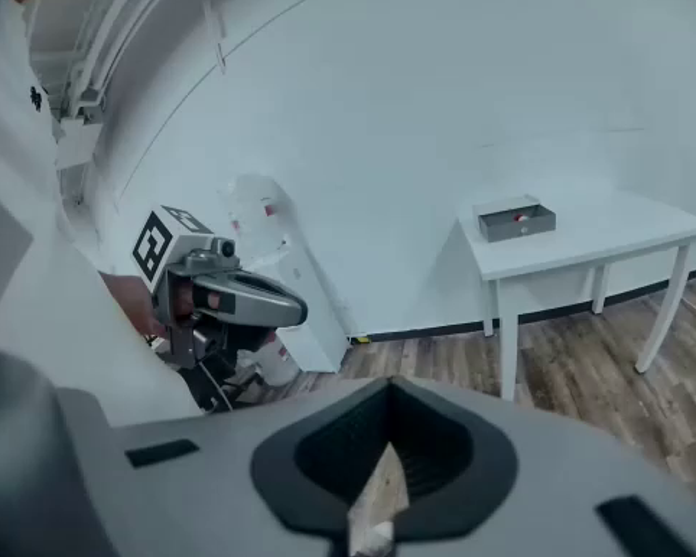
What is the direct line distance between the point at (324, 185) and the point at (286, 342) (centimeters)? About 91.0 centimeters.
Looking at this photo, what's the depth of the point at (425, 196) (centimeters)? 91.7 centimeters, roughly.
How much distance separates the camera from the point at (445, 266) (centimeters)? About 103.7 centimeters.
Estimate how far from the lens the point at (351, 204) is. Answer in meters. Approximately 1.052 meters.
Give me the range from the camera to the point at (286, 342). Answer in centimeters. Around 129.1 centimeters.
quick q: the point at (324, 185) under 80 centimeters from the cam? no
